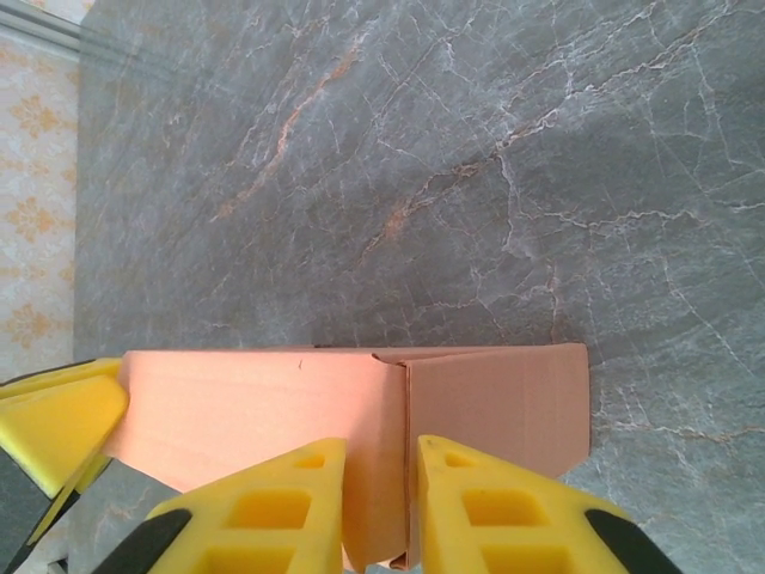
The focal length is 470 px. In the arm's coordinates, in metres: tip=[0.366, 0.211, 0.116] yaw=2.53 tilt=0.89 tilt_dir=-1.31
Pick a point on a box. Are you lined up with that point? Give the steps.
Box: pixel (239, 401)
Going straight down, the gripper lands at: (389, 458)
Offset right in the picture: about -0.051 m
Offset up in the picture: about 0.005 m
Picture right, in the arm's axes = (cos(yaw), sin(yaw)) = (cos(2.53), sin(2.53)) = (-0.819, 0.574)
Picture up, in the arm's axes = (-sin(yaw), cos(yaw)) = (-0.574, -0.819)
Move = offset right * picture right + offset up * picture up = -0.051 * (-0.819, 0.574) + 0.005 * (-0.574, -0.819) = (0.039, -0.033) m
Goal = tip + move = (0.366, 0.211) + (0.039, -0.033) = (0.405, 0.178) m
Distance to move = sqrt(0.039^2 + (-0.033)^2) = 0.051 m
Lined up (within 0.02 m)? 0.051 >= 0.02, so no
